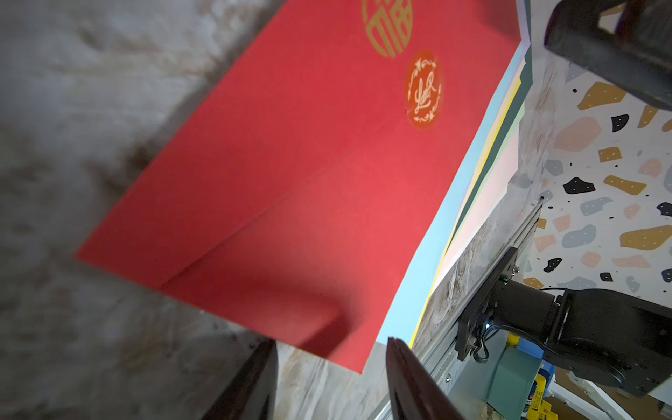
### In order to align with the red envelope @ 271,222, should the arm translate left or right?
Left.

